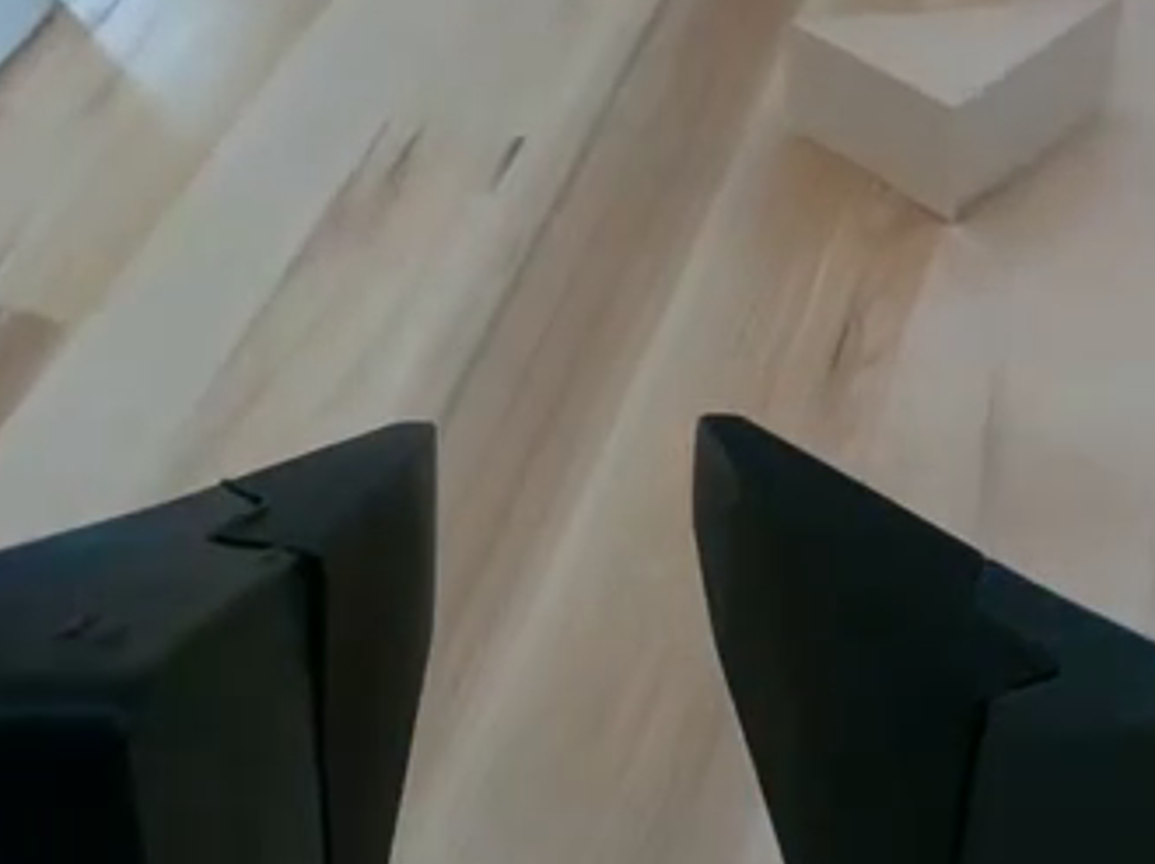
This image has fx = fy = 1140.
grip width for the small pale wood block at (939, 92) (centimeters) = 3.7
